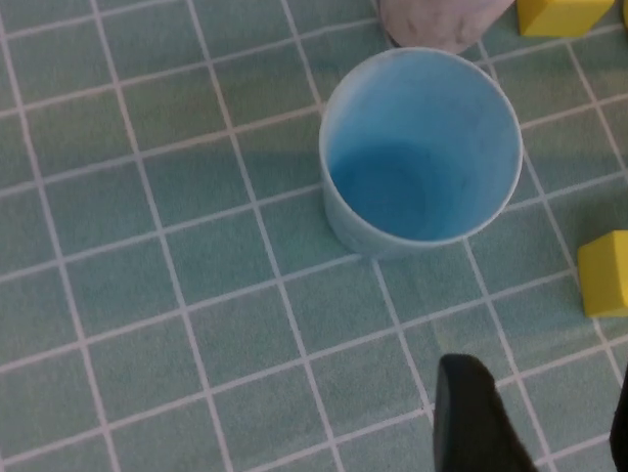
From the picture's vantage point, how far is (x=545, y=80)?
0.339 metres

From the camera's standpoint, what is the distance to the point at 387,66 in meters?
0.246

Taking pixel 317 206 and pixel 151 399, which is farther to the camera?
pixel 317 206

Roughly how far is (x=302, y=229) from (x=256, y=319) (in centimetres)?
5.0

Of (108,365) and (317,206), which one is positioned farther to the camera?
(317,206)

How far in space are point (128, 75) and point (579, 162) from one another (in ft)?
0.782

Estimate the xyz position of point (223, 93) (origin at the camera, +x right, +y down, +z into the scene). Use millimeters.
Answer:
(-47, -73, 323)

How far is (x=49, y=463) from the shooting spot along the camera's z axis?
279 mm

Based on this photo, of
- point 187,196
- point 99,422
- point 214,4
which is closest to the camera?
point 99,422

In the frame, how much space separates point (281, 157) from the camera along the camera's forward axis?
0.317 metres

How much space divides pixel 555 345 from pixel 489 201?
0.330 feet

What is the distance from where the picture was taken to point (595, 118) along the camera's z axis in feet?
1.101

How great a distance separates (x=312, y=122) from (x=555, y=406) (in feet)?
0.606

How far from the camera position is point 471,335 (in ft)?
0.998

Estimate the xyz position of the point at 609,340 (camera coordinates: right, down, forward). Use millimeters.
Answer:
(146, 52, 308)

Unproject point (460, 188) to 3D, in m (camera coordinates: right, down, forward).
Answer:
(0.067, -0.022, 0.285)

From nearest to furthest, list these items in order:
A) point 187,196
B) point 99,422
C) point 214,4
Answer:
1. point 99,422
2. point 187,196
3. point 214,4

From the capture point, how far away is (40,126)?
12.29 inches

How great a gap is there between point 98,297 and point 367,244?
13.0 centimetres

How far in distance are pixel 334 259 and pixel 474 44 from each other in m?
0.143

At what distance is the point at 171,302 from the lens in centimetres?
29.7

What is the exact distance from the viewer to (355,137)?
289mm
